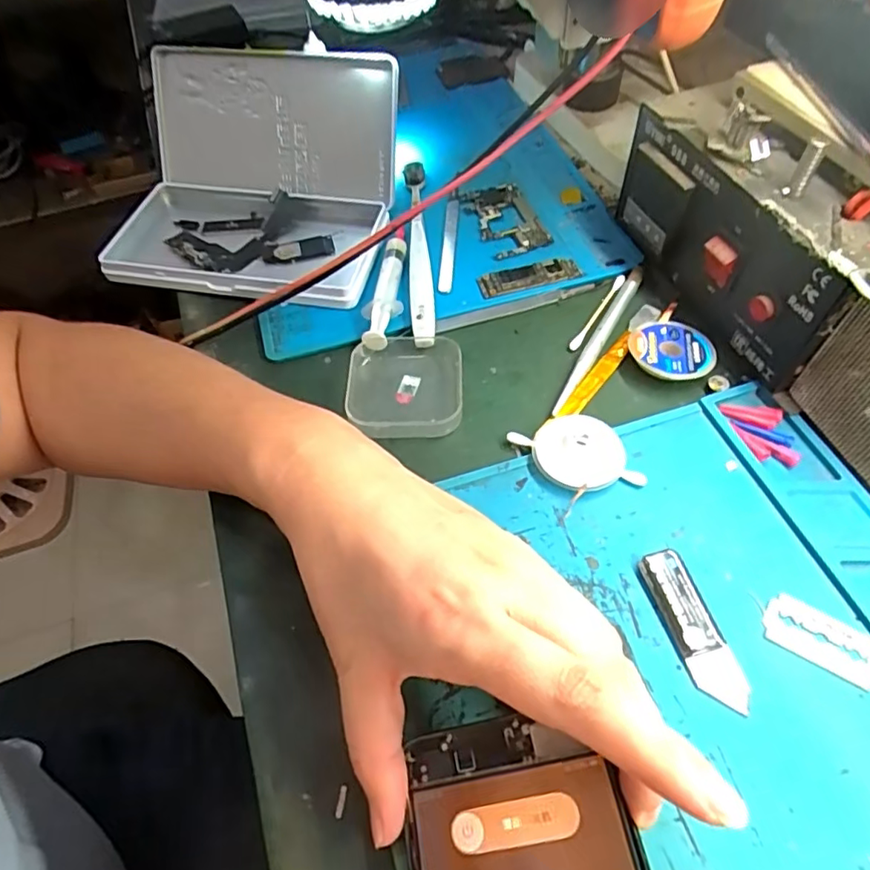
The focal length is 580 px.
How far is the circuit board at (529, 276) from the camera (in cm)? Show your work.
Edge pixels: (479, 288), (576, 265)
True size ≈ 6.3 cm
Size in pixels = sqrt((576 - 479)^2 + (288 - 265)^2) = 100 px
Distance = focal length * true size / size in pixels = 580 * 6.3 / 100 = 36.5 cm
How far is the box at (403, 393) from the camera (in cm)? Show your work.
Edge pixels: (346, 387), (463, 387)
True size ≈ 6.4 cm
Size in pixels = 463 - 346 = 117 px
Distance = focal length * true size / size in pixels = 580 * 6.4 / 117 = 31.7 cm
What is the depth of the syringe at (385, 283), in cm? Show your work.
Edge pixels: (403, 232), (365, 348)
True size ≈ 7.6 cm
Size in pixels = sqrt((403 - 365)^2 + (348 - 232)^2) = 122 px
Distance = focal length * true size / size in pixels = 580 * 7.6 / 122 = 36.1 cm
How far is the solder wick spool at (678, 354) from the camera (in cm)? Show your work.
Edge pixels: (628, 350), (715, 350)
True size ≈ 4.8 cm
Size in pixels = 715 - 628 = 87 px
Distance = focal length * true size / size in pixels = 580 * 4.8 / 87 = 32.0 cm
